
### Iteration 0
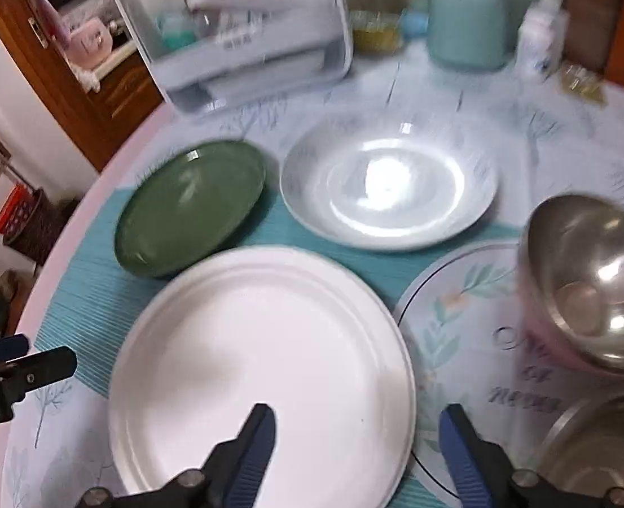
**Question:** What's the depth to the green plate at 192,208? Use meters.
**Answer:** It's 0.334 m away.

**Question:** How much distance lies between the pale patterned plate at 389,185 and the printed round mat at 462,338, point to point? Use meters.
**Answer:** Looks like 0.146 m.


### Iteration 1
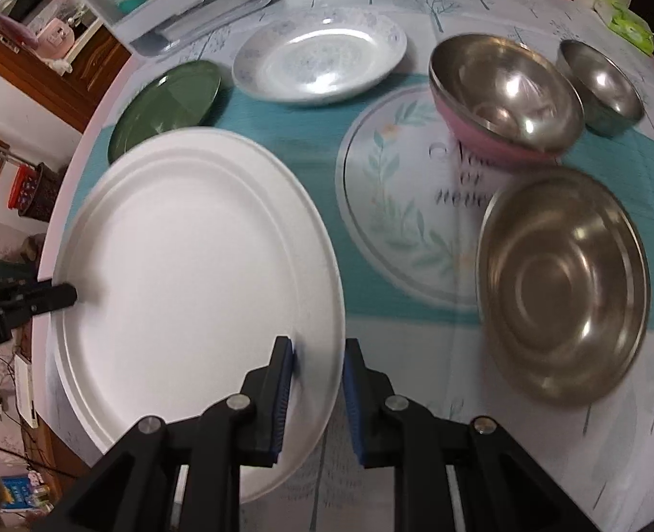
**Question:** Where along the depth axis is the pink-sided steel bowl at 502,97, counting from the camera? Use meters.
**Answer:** Approximately 0.171 m.

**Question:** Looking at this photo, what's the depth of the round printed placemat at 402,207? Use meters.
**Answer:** About 0.205 m from the camera.


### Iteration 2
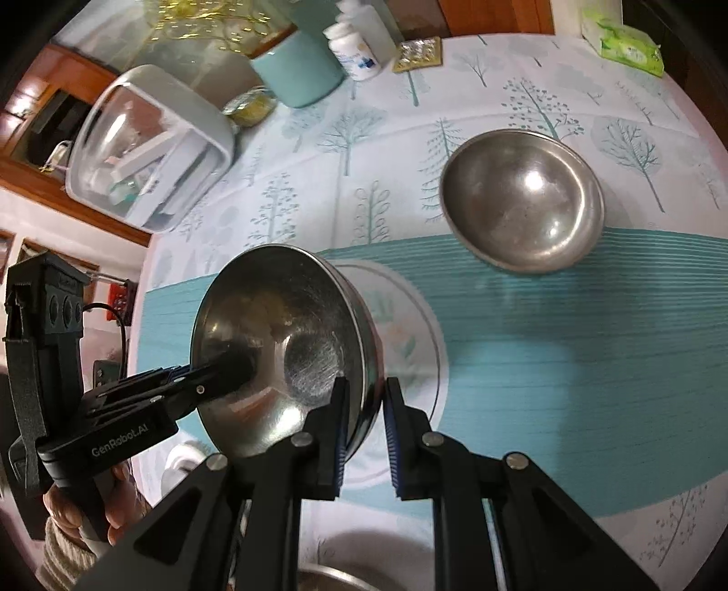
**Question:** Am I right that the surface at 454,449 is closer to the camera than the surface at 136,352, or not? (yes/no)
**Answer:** Yes.

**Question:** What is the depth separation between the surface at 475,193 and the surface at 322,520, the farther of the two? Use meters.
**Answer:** Depth difference is 0.036 m.


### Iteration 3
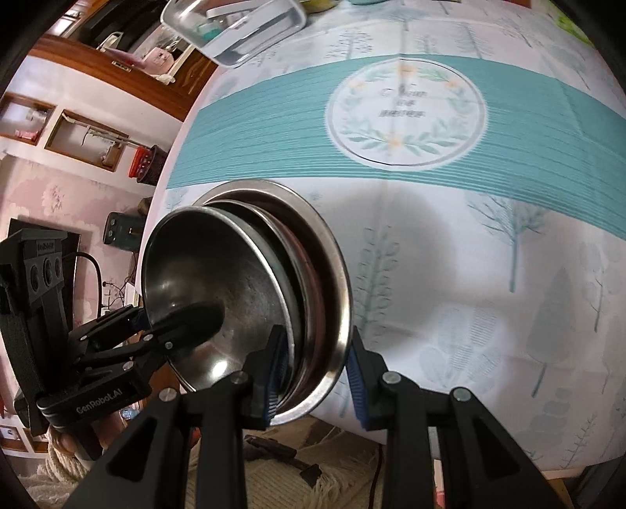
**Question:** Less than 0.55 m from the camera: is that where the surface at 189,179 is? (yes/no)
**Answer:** Yes.

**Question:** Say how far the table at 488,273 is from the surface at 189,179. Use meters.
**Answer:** ~0.485 m

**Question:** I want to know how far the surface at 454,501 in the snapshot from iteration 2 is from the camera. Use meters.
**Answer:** Depth: 0.051 m.

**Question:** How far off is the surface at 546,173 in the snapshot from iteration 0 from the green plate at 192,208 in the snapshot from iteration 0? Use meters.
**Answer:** Estimated: 0.344 m.

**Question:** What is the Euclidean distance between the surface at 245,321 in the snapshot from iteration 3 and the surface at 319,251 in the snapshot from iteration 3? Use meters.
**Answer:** They're about 0.070 m apart.

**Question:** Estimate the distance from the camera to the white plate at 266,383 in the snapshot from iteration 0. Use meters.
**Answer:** About 0.217 m.

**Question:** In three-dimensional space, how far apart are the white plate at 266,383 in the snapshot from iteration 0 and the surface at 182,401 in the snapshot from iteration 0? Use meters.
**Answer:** Around 0.068 m.

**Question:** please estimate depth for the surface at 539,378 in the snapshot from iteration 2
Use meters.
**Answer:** The camera is 0.160 m from the surface at 539,378 in the snapshot from iteration 2.

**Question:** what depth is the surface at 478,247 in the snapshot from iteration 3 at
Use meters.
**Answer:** About 0.169 m from the camera.

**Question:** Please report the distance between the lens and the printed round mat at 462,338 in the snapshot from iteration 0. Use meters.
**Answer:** Maybe 0.203 m.

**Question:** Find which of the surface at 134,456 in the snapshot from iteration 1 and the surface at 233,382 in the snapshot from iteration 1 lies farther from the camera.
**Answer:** That would be the surface at 233,382 in the snapshot from iteration 1.

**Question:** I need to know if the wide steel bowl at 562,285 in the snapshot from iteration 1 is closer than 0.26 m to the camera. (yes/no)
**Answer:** Yes.

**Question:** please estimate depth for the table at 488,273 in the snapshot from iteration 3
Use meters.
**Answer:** That's 0.162 m.

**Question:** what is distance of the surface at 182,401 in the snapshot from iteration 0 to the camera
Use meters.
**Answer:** Maybe 0.224 m.

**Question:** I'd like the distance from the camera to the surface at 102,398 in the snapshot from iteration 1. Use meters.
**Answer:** Close to 0.153 m.

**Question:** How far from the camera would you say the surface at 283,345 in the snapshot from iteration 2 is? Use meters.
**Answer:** It's 0.169 m away.

